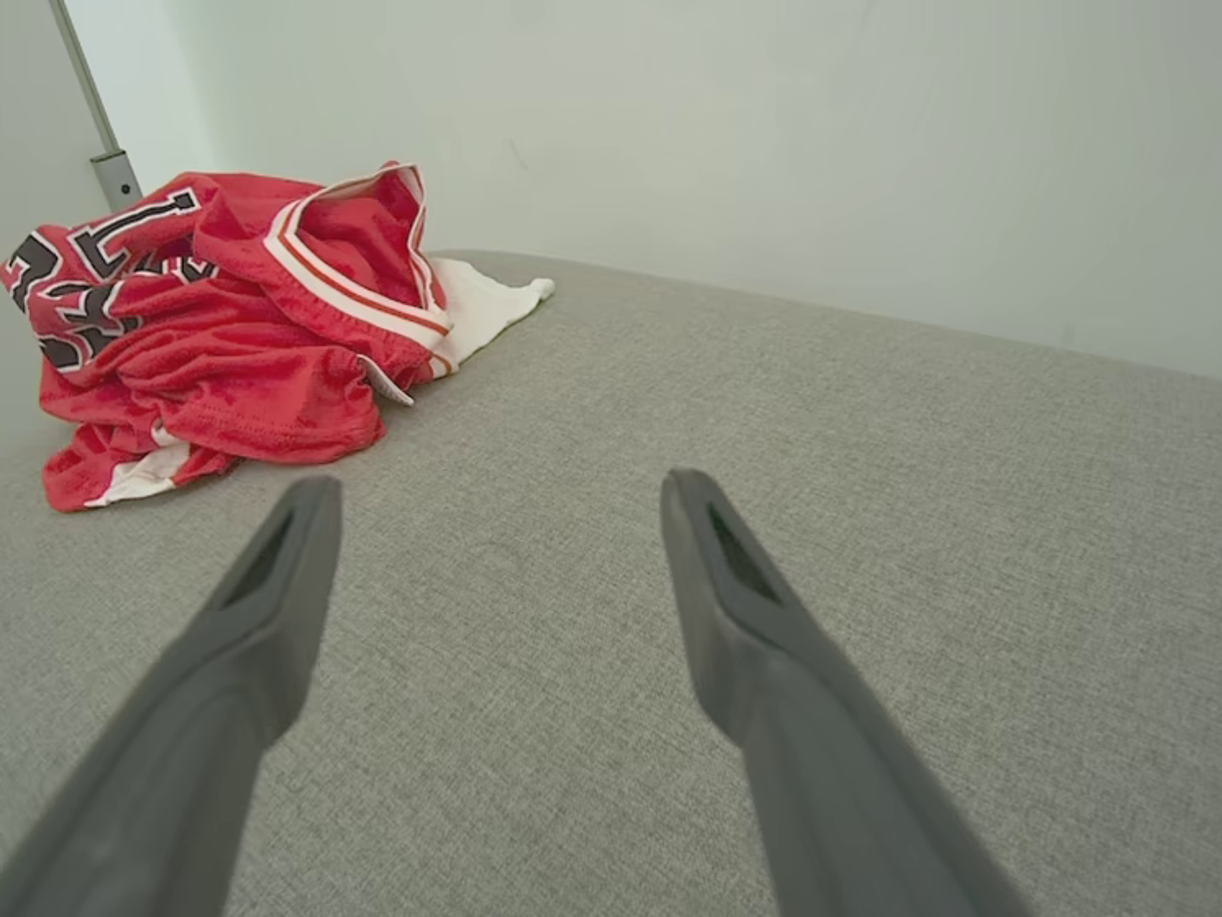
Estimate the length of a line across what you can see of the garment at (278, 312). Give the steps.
True size ≈ 24.1 cm
Endpoints: (45, 359), (478, 272)
Size in the image = √((478 − 45)² + (359 − 272)²) = 442 px
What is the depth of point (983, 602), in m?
0.221
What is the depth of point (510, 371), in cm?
38.5
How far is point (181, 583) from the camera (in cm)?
29.9
